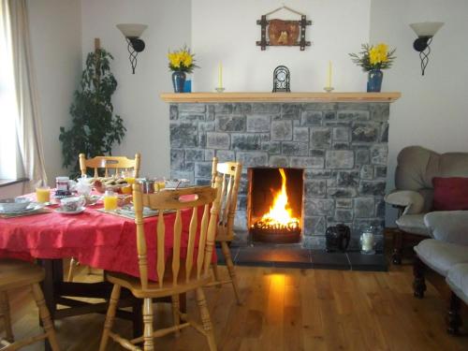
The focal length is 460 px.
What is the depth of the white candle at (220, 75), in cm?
427.3
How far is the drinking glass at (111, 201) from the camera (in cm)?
229.5
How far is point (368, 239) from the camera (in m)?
4.062
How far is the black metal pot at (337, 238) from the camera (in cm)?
406.2
